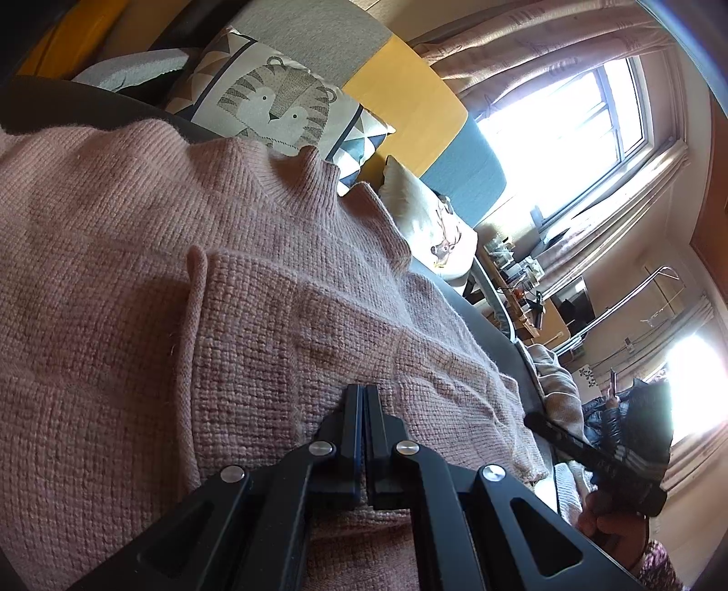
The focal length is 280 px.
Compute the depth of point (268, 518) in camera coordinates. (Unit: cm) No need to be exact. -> 5cm
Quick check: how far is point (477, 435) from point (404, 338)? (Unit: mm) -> 96mm
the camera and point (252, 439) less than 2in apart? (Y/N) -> N
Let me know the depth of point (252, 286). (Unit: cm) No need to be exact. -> 10cm
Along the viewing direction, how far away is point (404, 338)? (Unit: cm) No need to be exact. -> 16cm
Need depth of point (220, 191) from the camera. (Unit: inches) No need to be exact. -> 5in
